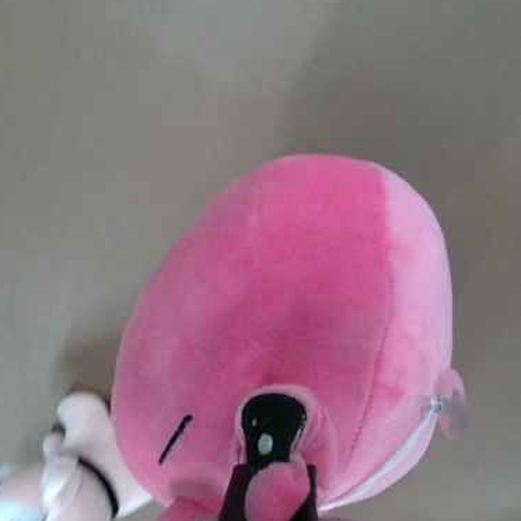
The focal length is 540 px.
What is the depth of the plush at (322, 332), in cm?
19.4
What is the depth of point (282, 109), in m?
0.408
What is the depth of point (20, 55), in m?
0.381
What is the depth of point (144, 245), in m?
0.450
